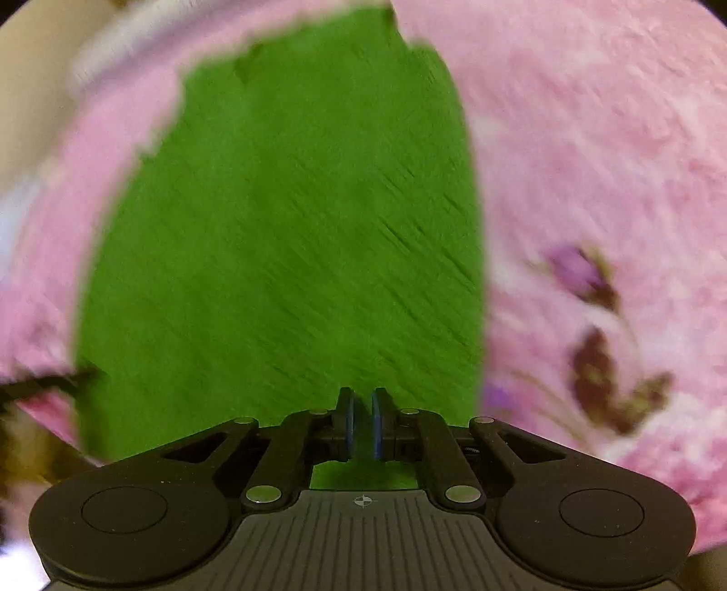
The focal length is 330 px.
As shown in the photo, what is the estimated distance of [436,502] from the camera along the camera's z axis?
0.053 m

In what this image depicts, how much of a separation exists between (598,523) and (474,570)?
0.085ft

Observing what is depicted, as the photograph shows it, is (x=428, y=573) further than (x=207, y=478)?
No

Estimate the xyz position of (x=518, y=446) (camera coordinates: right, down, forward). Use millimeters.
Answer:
(41, 34, 72)

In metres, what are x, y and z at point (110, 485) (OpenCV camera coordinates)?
(-0.049, 0.035, 0.047)

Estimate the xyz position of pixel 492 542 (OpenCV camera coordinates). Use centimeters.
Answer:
(2.2, 3.7, 4.1)

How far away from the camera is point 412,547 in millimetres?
43

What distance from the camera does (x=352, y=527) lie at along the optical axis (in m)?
0.048

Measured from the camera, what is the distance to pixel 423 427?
0.269 ft

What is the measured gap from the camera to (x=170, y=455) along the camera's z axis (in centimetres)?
6.2

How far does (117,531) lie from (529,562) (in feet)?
0.219

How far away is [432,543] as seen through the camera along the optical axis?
0.043 meters

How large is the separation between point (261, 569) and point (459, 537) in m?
0.031

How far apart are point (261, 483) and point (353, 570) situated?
0.091 feet

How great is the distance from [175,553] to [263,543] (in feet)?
0.048

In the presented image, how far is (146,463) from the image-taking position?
5.6 centimetres

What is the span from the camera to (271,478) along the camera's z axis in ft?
0.198

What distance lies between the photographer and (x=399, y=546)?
0.043 meters

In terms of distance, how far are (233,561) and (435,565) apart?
3.0 centimetres
